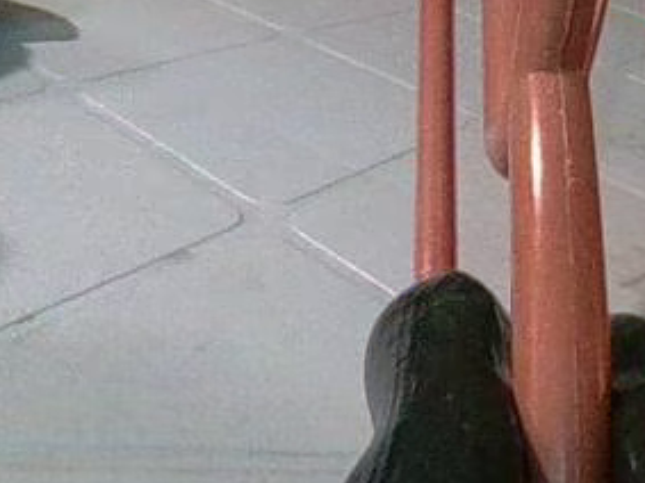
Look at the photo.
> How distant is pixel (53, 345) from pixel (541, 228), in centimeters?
That's roughly 12.7 cm.
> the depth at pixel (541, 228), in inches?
The depth is 3.2 in.
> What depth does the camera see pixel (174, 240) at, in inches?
Close to 9.0 in.
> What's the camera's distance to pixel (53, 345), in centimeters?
Close to 18.5 cm.
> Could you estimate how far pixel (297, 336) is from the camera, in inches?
Maybe 7.5 in.
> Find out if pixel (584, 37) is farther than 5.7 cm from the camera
yes
